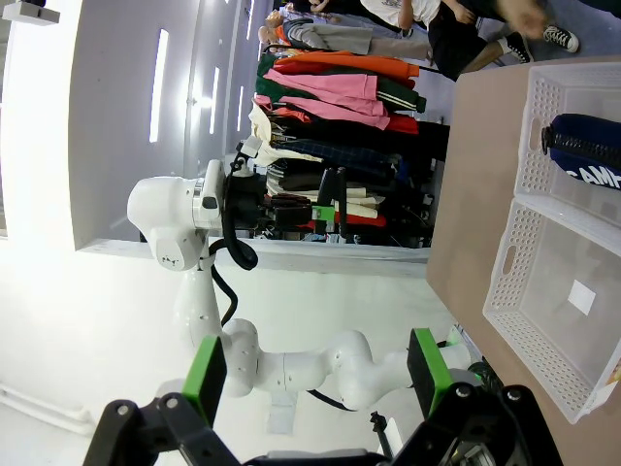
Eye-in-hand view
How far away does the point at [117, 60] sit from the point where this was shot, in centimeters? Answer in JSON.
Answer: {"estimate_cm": 191}
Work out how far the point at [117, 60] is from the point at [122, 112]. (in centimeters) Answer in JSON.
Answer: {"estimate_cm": 39}
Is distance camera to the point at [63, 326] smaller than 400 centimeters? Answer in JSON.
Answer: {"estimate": true}
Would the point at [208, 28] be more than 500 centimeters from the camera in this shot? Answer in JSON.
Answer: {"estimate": false}
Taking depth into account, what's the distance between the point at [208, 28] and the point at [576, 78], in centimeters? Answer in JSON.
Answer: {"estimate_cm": 430}
